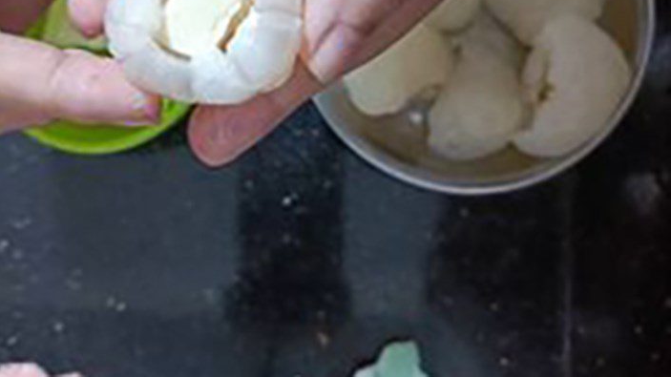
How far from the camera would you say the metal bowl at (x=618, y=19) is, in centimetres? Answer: 85.7 centimetres
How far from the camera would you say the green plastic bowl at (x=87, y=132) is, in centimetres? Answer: 86.0 centimetres
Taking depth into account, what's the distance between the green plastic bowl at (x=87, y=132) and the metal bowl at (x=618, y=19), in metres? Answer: 0.190 metres
